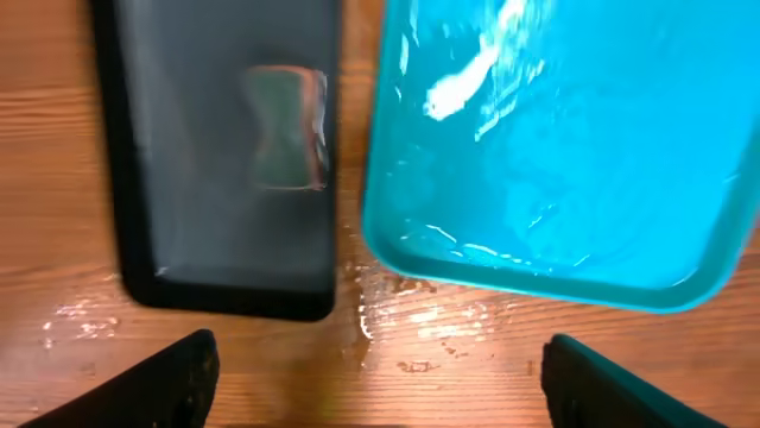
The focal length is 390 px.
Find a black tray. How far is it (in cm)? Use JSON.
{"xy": [249, 263], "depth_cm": 34.7}
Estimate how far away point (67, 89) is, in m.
0.316
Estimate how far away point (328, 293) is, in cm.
35.3
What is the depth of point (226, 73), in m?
0.301
